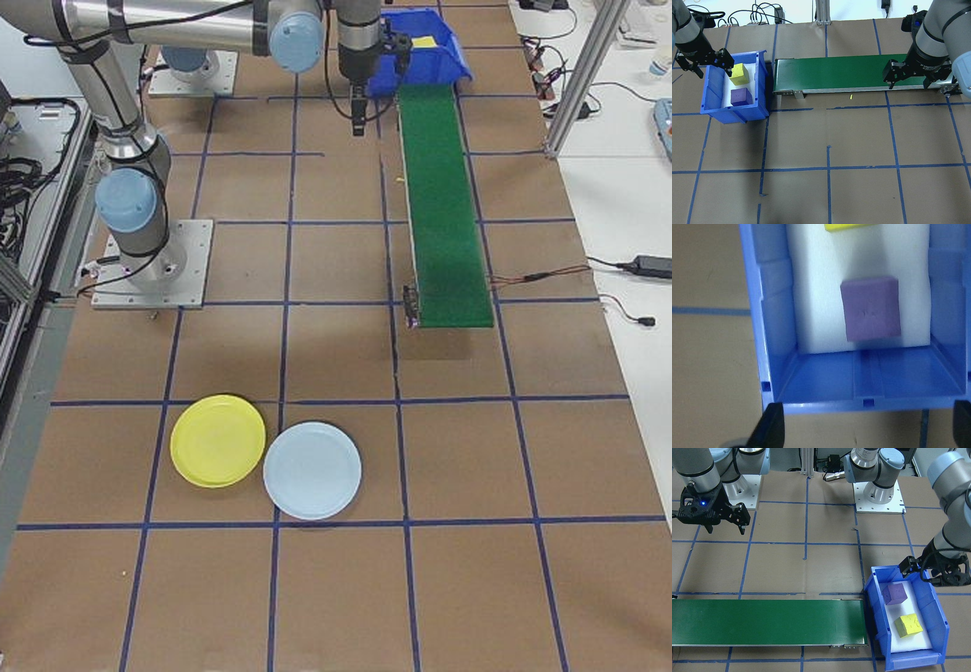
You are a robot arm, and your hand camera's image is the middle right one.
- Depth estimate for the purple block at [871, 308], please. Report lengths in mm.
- 293 millimeters.
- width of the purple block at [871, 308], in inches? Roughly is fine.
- 2 inches.
